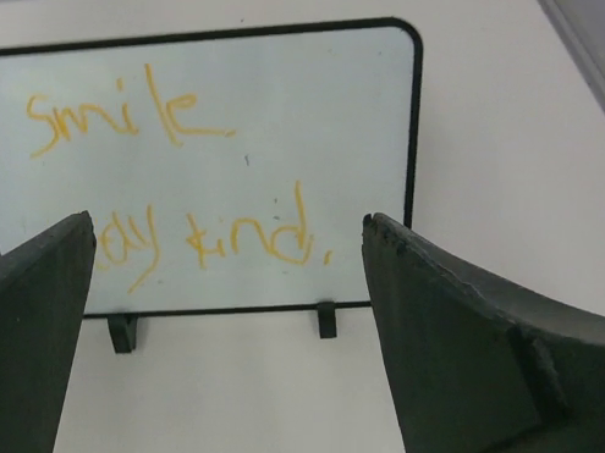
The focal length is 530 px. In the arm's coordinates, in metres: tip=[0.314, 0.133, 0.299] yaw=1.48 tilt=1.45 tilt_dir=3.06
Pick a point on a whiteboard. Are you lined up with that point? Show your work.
Whiteboard: at (221, 137)
Spot straight below the gripper: (258, 390)
Gap right in the picture ~ -0.016 m
Gap up in the picture ~ 0.129 m
Picture right, in the arm's axes = (cos(yaw), sin(yaw)) = (cos(1.48), sin(1.48)) = (0.091, 0.996)
Picture up, in the arm's axes = (-sin(yaw), cos(yaw)) = (-0.996, 0.091)
Move = gap right * picture right + gap up * picture up = -0.016 * (0.091, 0.996) + 0.129 * (-0.996, 0.091) = (-0.130, -0.004) m
Target = tip + move = (0.314, 0.133) + (-0.130, -0.004) = (0.184, 0.129) m
Distance to move = sqrt((-0.130)**2 + (-0.004)**2) = 0.130 m
Lined up (within 0.02 m)? 0.130 >= 0.02, so no
